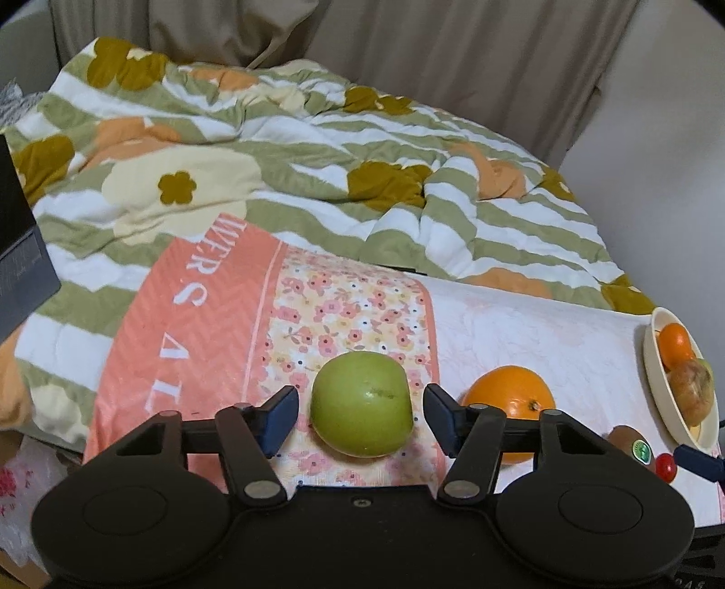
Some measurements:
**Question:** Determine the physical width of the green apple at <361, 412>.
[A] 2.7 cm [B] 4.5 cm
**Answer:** [B] 4.5 cm

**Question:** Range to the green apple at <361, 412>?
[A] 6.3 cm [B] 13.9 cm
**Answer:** [B] 13.9 cm

